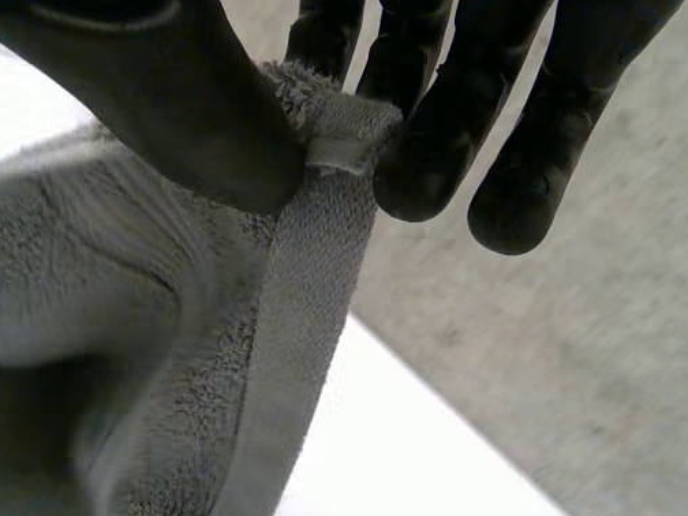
the spot at 569,134 camera distance: 11 cm.
lens-to-spot at 380,257 distance: 75 cm.
the spot at 569,134 to the spot at 371,89 straight line: 5 cm.
depth reading for the spot at 624,412: 62 cm.
